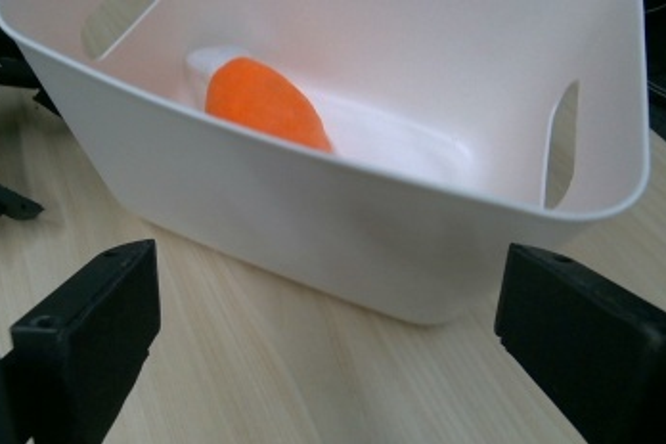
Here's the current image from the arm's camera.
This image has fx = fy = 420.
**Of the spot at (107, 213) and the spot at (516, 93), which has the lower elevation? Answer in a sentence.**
The one that's lower is the spot at (107, 213).

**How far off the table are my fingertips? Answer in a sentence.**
To bring its tips level with the table, the hand must descend 6.1 inches.

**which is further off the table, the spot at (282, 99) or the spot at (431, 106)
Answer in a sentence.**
The one that's higher is the spot at (282, 99).

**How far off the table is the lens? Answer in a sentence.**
The lens's height over the table is 10.1 inches.

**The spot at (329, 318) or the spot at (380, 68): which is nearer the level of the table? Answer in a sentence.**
Of the spot at (329, 318) and the spot at (380, 68), the spot at (329, 318) is lower.

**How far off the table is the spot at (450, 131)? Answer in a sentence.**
The spot at (450, 131) is 0.7 inches above the table.

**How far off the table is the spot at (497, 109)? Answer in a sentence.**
Measured up from the table, the spot at (497, 109) is at 2.0 inches.

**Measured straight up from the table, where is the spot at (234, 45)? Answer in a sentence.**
The spot at (234, 45) is 1.3 inches above the table.

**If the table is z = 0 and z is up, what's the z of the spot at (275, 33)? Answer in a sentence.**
The spot at (275, 33) is 1.7 inches above the table.

